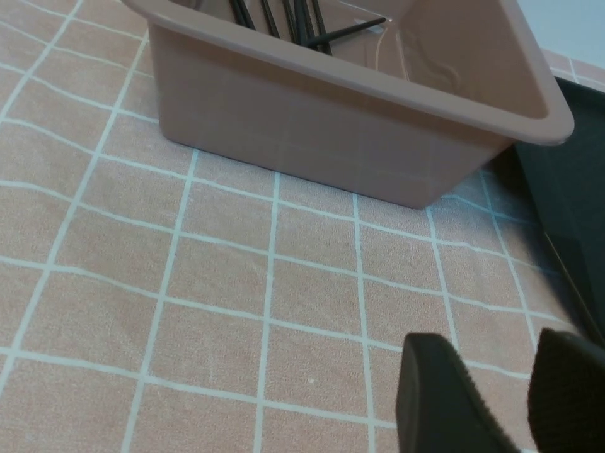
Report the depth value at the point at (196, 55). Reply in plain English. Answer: 25.5 centimetres, roughly.
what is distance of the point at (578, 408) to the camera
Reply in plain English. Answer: Somewhere near 10.5 centimetres.
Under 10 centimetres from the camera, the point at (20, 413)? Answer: No.
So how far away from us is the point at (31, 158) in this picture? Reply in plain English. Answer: The camera is 27.8 centimetres from the point at (31, 158).
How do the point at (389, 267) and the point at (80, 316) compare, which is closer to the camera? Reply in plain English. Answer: The point at (80, 316), I think.
